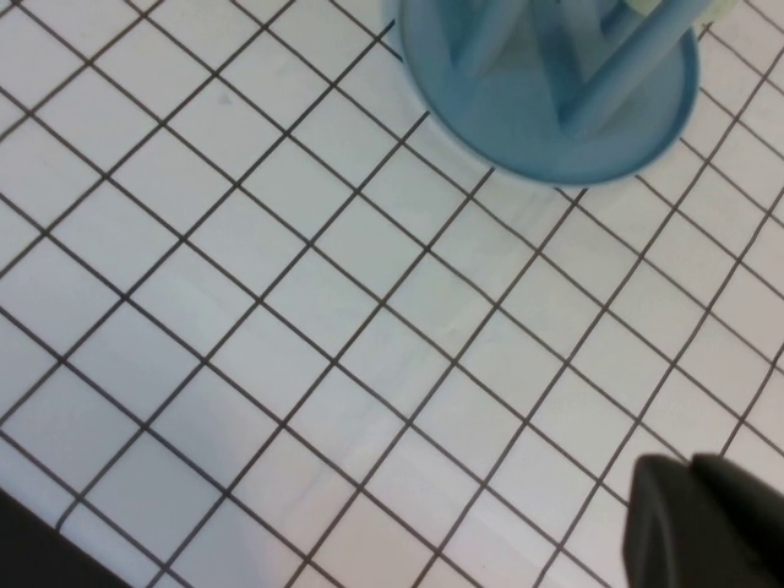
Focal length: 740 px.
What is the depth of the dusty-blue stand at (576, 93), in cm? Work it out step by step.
Real size ≈ 17.1 cm
Opposite edges: (420, 93), (696, 93)
Apparent size = 696 − 420 = 276 px
Distance from the camera = focal length × real size ÷ apparent size = 740 × 17.1 ÷ 276 = 45.8 cm
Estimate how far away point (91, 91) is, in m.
0.379
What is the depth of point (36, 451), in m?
0.334
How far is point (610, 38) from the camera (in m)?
0.452
